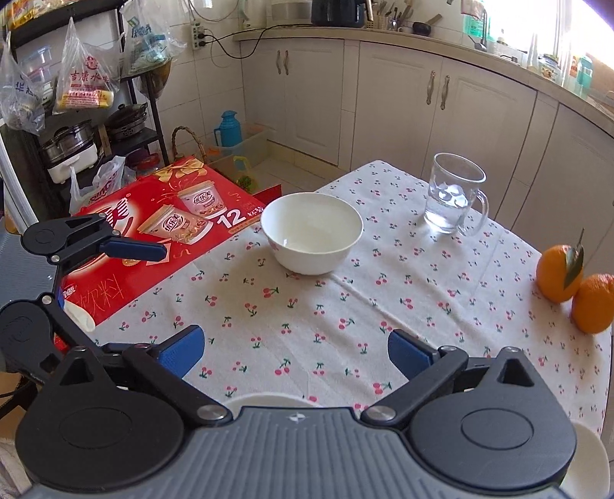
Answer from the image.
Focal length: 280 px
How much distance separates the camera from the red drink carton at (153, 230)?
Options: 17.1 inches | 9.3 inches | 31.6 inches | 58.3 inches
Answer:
17.1 inches
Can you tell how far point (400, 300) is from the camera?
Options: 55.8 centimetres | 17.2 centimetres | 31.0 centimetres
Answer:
31.0 centimetres
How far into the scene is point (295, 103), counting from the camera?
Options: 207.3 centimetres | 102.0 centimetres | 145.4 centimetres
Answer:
145.4 centimetres
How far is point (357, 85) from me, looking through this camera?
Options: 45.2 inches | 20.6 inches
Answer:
45.2 inches
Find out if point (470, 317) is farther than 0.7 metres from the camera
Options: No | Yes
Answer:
No
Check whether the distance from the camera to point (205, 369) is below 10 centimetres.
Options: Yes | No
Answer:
No
